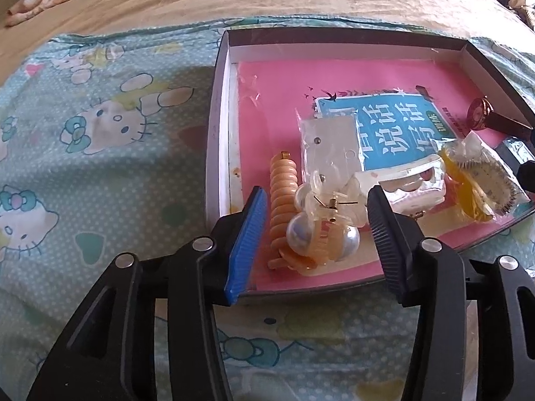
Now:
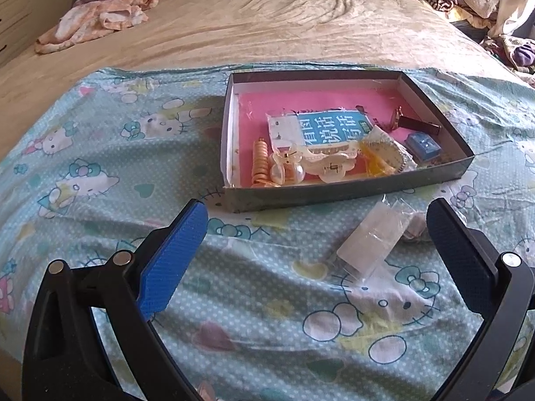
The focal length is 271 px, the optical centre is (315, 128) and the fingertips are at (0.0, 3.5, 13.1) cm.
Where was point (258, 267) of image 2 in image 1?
out of view
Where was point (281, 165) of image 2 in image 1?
[320, 220]
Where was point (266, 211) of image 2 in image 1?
[301, 303]
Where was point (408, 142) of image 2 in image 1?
[499, 151]
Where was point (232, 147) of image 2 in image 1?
[228, 165]
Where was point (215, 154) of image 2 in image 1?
[197, 180]
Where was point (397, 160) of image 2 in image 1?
[503, 192]
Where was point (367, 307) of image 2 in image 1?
out of view
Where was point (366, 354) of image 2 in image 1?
out of view
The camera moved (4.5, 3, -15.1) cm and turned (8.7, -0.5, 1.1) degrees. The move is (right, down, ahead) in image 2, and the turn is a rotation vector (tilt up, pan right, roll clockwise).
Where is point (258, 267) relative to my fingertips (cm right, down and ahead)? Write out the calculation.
Match in image 1: out of view, so can't triangulate
Depth ≈ 20.6 cm
Right of the camera ≈ -4.9 cm
Down from the camera ≈ 11.8 cm
From the fingertips = (right, down, depth) − fingertips = (-4.9, 11.8, 20.6) − (0.0, 3.5, 13.1) = (-4.9, 8.3, 7.5) cm
Between the fingers? no
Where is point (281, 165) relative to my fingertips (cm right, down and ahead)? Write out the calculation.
Match in image 1: (320, 220)
Lens distortion: small
Without the rotation = (320, 220) rotated by (-8.7, 0.5, -1.1) degrees = (325, 269)
Parallax in y = 269 − 165 = 104 px
Pixels from centre = 269 − 128 = 141 px
Depth = (focal length × move down − pixels from centre × move ahead) ÷ parallax = (271 × 3 − 141 × (-15.1)) ÷ 104 = (813 − (-2129.1)) ÷ 104 = 2942.1 ÷ 104 = 28.3 cm
Right of the camera = (x − centre x) × depth ÷ focal length = (281 − 315) × 28.3 ÷ 271 = -3.6 cm
Down from the camera = (y − centre y) × depth ÷ focal length = (165 − 128) × 28.3 ÷ 271 = 3.9 cm
From the fingertips = (right, down, depth) − fingertips = (-3.6, 3.9, 28.3) − (0.0, 3.5, 13.1) = (-3.6, 0.4, 15.2) cm
Between the fingers? no
